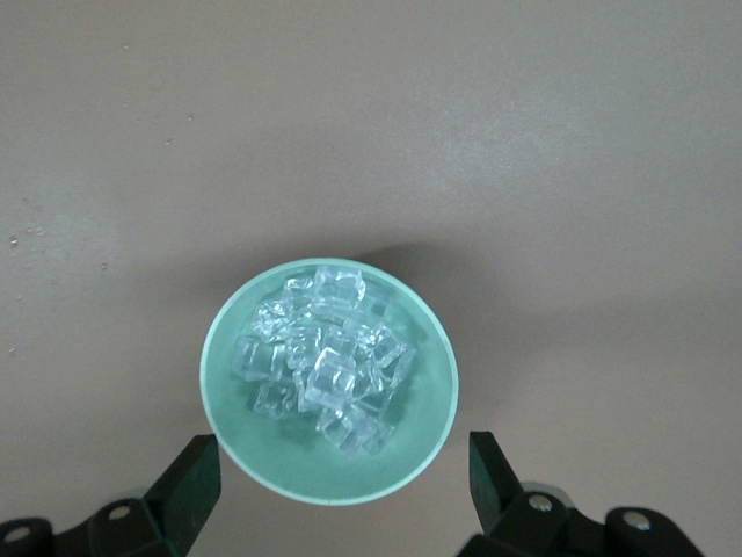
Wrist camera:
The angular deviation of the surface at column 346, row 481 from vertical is 24°.
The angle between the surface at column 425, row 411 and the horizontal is 46°.
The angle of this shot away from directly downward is 10°.
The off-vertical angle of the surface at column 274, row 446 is 32°.
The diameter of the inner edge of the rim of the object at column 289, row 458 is 128 millimetres.
